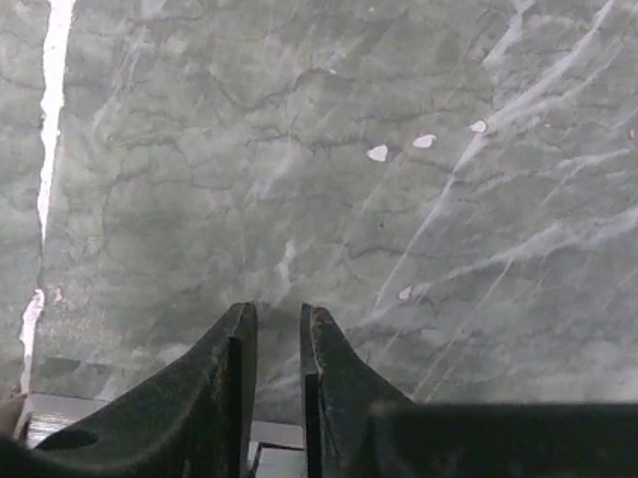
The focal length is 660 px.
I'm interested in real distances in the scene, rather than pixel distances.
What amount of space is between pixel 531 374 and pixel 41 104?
13.7 cm

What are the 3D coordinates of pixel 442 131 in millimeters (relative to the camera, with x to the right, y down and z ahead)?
(28, -24, 149)

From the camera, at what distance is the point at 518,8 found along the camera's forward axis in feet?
0.473

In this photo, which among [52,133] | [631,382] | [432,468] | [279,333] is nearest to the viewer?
[432,468]

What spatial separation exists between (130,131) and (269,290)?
0.155ft

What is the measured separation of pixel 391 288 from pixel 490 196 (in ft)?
0.106

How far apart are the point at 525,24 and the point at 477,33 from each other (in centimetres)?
1.2

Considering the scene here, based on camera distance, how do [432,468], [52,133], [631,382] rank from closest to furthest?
[432,468]
[52,133]
[631,382]

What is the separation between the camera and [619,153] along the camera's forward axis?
0.528 ft

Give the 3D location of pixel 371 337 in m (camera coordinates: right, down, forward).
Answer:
(0.013, 0.024, 0.162)

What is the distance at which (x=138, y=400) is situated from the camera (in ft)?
0.297

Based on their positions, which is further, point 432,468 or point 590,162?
point 590,162

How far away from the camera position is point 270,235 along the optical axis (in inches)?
5.84

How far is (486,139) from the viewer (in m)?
0.152

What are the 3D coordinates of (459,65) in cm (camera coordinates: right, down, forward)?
(3.1, -3.8, 14.5)

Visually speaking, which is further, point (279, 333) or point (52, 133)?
point (279, 333)

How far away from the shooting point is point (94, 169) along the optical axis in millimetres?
135

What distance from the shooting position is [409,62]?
14.3 cm

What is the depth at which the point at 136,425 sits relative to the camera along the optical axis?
8.0 centimetres

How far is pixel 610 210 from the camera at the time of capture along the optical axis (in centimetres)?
16.5

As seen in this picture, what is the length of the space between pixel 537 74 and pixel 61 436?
12.5 cm

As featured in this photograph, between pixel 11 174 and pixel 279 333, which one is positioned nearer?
pixel 11 174

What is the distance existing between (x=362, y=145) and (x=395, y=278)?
0.110 ft
